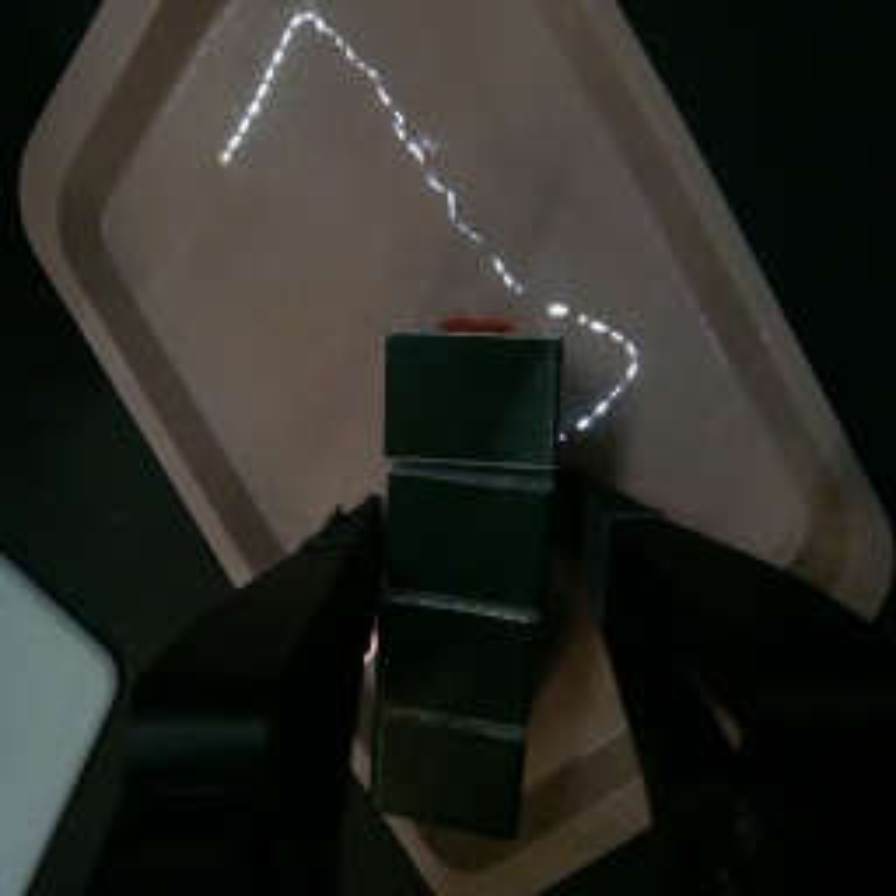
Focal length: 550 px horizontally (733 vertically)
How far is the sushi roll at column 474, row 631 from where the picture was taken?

Estimated at 12.0cm.

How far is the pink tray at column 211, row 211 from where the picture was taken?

Estimated at 16.2cm.

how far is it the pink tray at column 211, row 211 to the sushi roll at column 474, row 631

The distance is about 12.0cm.

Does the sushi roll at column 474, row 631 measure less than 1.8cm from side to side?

no

